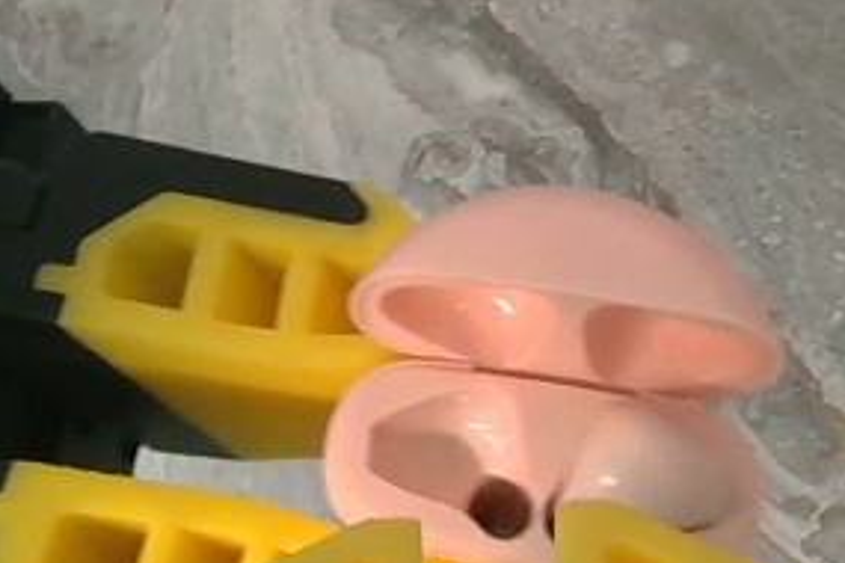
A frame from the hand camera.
Query: Would pulling the earbud seen at x=641, y=463 to the left bring it closer to the centre of the photo?
Result: yes
Query: Cropping in from just one edge, from which edge, top or bottom, would the pink lid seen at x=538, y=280 survive longer than the earbud seen at x=641, y=463?
Result: bottom
